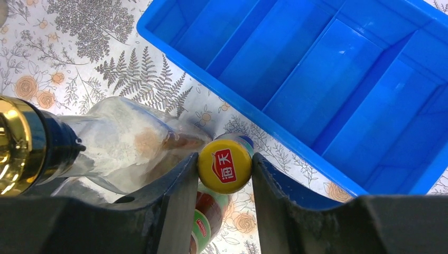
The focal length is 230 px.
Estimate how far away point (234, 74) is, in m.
0.32
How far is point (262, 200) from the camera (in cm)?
9.8
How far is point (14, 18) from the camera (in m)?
0.37
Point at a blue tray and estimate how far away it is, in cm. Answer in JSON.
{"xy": [327, 67], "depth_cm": 31.3}
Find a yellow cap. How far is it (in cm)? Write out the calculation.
Pixel: (224, 161)
Endpoints: (224, 139), (224, 193)
Size in pixels = 193 - 139 = 54 px
Actual size ≈ 3.1 cm
Depth = focal length · actual size / size in pixels = 230 · 3.1 / 54 = 13.2 cm
